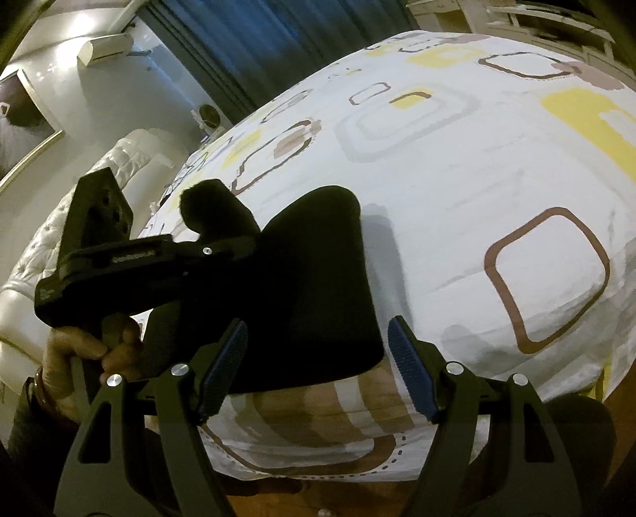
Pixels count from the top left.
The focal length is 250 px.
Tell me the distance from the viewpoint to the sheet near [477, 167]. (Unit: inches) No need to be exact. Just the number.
8
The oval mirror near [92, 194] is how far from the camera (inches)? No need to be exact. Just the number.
Oval mirror not visible.
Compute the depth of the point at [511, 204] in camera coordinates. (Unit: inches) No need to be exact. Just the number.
7
